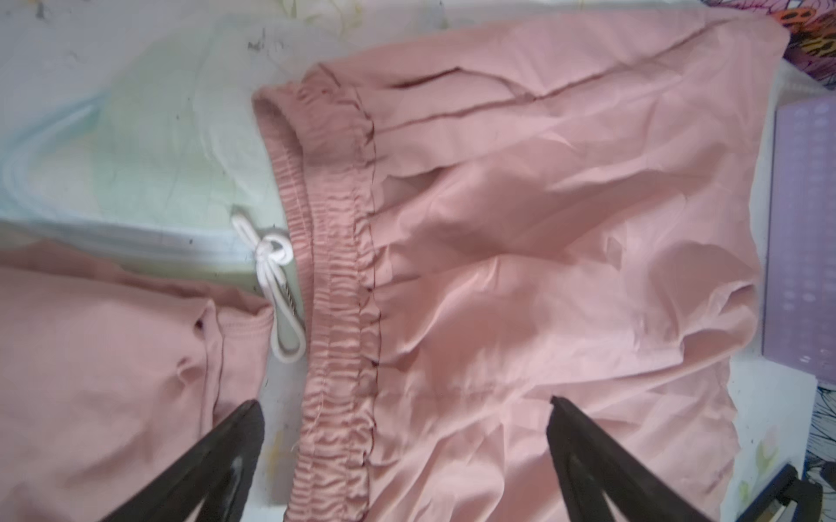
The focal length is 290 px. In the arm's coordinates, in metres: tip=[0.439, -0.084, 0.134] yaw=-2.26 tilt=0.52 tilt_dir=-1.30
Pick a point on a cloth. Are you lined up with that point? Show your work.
Cloth: pixel (515, 171)
Spot straight below the gripper: (360, 338)
Gap right in the image ≈ 0.127 m
Gap up in the image ≈ 0.105 m
Image right, in the arm's axes = (cos(yaw), sin(yaw)) = (cos(-2.26), sin(-2.26)) = (-0.636, -0.772)
Image up, in the arm's axes = (-sin(yaw), cos(yaw)) = (0.772, -0.636)
Move = gap right · image right + gap up · image up = 0.127 · (-0.636, -0.772) + 0.105 · (0.772, -0.636) = (0.000, -0.165) m
New position = tip + move = (0.439, -0.084) + (0.000, -0.165) = (0.439, -0.249) m
Distance to move = √(0.000² + (-0.165)²) = 0.165 m
Lined up (within 0.02 m)? 0.165 ≥ 0.02, so no
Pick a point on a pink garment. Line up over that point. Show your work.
Pink garment: pixel (132, 357)
Spot straight below the gripper: (360, 338)
Gap right in the image ≈ -0.112 m
Gap up in the image ≈ 0.000 m
Image right, in the arm's axes = (cos(yaw), sin(yaw)) = (cos(-2.26), sin(-2.26)) = (-0.636, -0.772)
Image up, in the arm's axes = (-sin(yaw), cos(yaw)) = (0.772, -0.636)
Move = gap right · image right + gap up · image up = -0.112 · (-0.636, -0.772) + 0.000 · (0.772, -0.636) = (0.071, 0.086) m
New position = tip + move = (0.439, -0.084) + (0.071, 0.086) = (0.510, 0.002) m
Distance to move = √(0.071² + 0.086²) = 0.112 m
Lined up to begin with (within 0.02 m)? 0.112 ≥ 0.02, so no
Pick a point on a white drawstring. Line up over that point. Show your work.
White drawstring: pixel (271, 249)
Spot straight below the gripper: (360, 338)
Gap right in the image ≈ -0.051 m
Gap up in the image ≈ 0.049 m
Image right, in the arm's axes = (cos(yaw), sin(yaw)) = (cos(-2.26), sin(-2.26)) = (-0.636, -0.772)
Image up, in the arm's axes = (-sin(yaw), cos(yaw)) = (0.772, -0.636)
Move = gap right · image right + gap up · image up = -0.051 · (-0.636, -0.772) + 0.049 · (0.772, -0.636) = (0.070, 0.008) m
New position = tip + move = (0.439, -0.084) + (0.070, 0.008) = (0.509, -0.076) m
Distance to move = √(0.070² + 0.008²) = 0.070 m
Lined up to begin with (within 0.02 m)? 0.070 ≥ 0.02, so no
